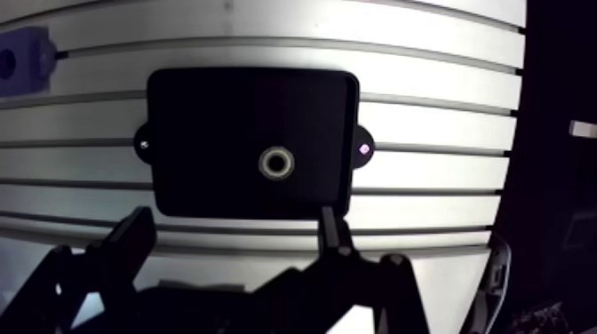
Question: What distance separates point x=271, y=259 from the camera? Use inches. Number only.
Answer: 14.6

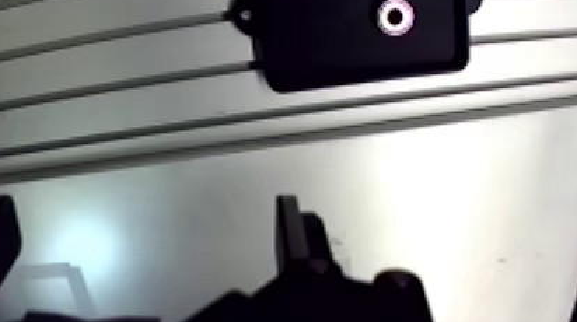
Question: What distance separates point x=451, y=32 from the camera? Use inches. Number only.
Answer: 19.7

